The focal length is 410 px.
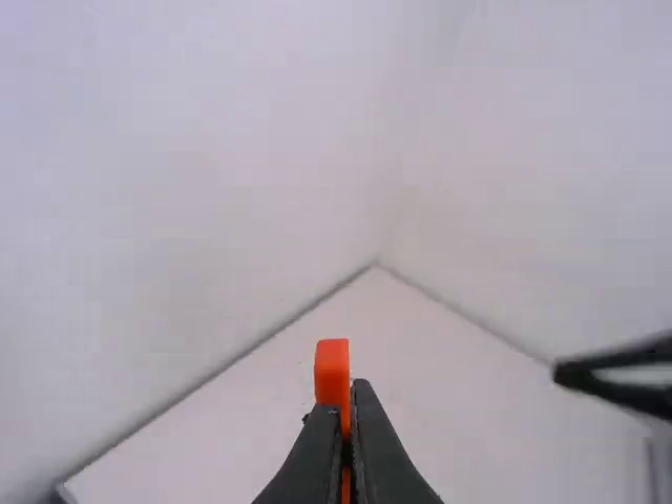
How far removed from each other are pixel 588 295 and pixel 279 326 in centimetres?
62.2

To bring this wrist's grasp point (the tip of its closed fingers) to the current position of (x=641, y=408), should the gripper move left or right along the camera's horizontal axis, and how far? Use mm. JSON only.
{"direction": "right", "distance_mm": 154}

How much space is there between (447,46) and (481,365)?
65.3 cm

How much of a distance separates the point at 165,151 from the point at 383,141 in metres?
0.476

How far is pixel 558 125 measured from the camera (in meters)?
0.757

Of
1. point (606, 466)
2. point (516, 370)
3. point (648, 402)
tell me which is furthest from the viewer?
point (516, 370)

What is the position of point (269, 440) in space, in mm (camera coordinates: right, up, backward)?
(-109, -265, -587)

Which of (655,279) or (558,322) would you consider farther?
(558,322)

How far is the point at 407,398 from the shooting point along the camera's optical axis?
0.725 metres

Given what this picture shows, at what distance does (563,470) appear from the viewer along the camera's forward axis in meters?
0.683

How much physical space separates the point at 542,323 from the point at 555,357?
3.30 inches

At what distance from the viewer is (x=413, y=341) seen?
2.824 ft

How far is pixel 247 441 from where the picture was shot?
1.891 ft

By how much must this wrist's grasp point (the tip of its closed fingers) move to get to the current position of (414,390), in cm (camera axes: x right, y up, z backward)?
(12.6, -21.0, -65.2)

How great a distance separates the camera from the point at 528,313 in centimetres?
90.4

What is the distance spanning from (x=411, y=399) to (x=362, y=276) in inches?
14.25

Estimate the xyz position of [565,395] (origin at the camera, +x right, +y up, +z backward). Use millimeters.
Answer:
(459, -290, -846)

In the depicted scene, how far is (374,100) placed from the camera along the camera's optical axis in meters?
0.678

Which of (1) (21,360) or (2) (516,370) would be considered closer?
(1) (21,360)

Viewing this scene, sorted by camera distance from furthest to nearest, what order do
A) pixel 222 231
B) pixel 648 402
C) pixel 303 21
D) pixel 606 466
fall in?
pixel 606 466, pixel 222 231, pixel 303 21, pixel 648 402

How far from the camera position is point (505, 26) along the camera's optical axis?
74.8 cm

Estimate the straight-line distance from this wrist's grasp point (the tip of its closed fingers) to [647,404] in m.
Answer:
0.200

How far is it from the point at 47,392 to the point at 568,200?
0.863 metres

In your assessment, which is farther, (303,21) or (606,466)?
(606,466)

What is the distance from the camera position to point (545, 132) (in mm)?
772

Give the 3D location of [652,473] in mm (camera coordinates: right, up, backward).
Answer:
(546, -386, -723)

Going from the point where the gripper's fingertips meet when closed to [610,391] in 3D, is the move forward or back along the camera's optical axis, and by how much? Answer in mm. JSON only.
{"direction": "forward", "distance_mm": 116}
